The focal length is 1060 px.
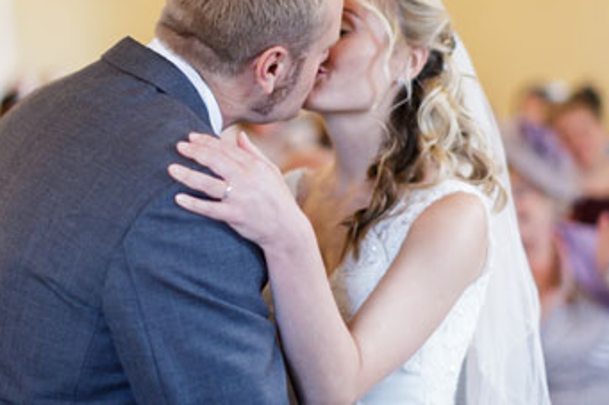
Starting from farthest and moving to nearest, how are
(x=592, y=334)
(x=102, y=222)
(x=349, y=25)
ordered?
(x=592, y=334)
(x=349, y=25)
(x=102, y=222)

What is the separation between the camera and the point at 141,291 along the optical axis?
1422mm

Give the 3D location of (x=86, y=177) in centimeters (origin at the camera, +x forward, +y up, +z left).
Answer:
(146, 3, 30)

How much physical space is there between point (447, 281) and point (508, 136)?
180 cm

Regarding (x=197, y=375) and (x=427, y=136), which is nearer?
(x=197, y=375)

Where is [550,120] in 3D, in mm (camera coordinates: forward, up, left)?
(5985, 465, -1391)

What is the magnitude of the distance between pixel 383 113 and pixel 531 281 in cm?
52

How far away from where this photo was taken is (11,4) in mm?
11735

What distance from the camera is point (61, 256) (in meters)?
1.45

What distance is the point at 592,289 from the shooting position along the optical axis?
3326 mm

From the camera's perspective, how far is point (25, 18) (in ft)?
39.0

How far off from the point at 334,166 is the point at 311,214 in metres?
0.12

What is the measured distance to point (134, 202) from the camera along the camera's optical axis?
4.68 ft

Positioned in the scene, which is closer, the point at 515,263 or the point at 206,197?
the point at 206,197

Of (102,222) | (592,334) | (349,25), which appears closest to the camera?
(102,222)

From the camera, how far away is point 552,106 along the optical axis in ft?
20.3

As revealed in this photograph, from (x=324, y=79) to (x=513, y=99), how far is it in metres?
6.93

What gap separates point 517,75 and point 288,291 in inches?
295

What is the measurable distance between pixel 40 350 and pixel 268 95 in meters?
0.50

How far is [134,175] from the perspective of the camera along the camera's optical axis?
1.44m

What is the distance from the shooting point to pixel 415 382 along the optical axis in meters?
2.02

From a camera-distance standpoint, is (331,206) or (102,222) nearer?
(102,222)

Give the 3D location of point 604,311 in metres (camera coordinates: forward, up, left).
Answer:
(3.25, -0.33, -0.91)
